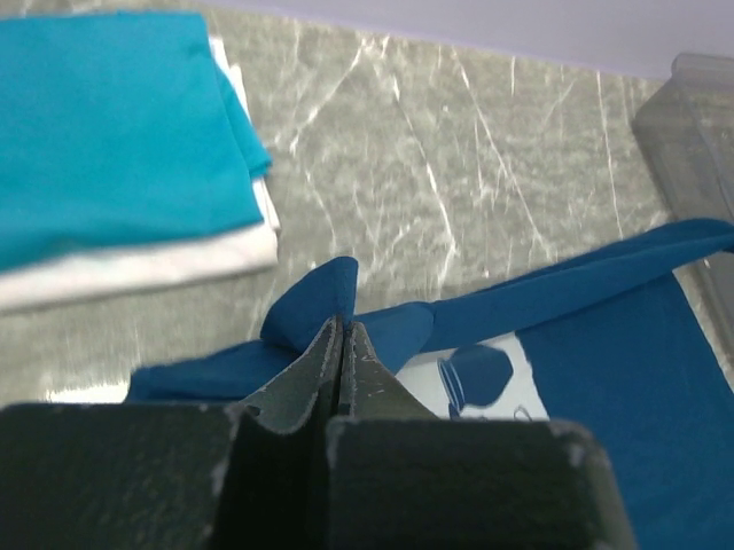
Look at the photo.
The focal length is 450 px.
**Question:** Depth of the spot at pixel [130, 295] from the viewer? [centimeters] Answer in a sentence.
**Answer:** The range from the camera to the spot at pixel [130, 295] is 33.0 centimeters.

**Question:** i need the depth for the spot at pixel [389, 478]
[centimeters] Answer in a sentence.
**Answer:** The distance between the lens and the spot at pixel [389, 478] is 3.1 centimeters.

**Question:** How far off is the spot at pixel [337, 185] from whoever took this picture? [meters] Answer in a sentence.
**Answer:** Along the camera's viewing axis, the spot at pixel [337, 185] is 0.422 meters out.

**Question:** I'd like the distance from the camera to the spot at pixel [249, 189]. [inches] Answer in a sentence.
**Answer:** Looking through the camera, the spot at pixel [249, 189] is about 13.8 inches away.

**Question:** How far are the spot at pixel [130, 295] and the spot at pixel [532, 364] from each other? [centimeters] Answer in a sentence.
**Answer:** The distance of the spot at pixel [130, 295] from the spot at pixel [532, 364] is about 35.9 centimeters.

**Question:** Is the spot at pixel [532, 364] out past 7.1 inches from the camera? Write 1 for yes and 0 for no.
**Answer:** 1

